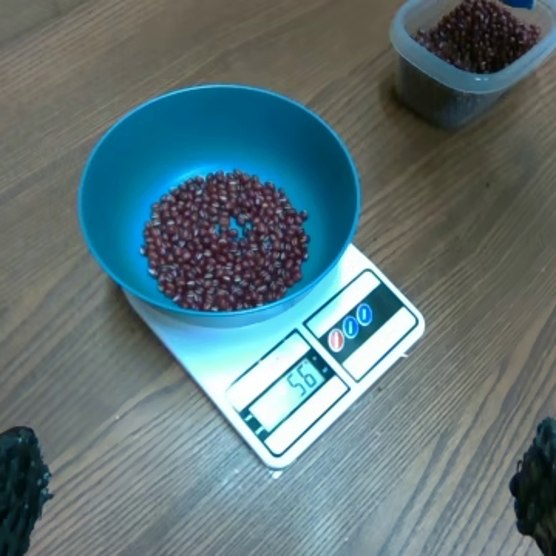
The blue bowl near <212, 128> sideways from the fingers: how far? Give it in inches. left: 2.2 inches
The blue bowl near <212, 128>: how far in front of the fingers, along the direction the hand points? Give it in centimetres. approximately 29.7 centimetres
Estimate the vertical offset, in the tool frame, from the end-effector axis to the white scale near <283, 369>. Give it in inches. down: 5.1 inches
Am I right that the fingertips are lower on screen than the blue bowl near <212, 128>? yes
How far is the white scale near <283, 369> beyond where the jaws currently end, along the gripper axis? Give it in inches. approximately 8.1 inches
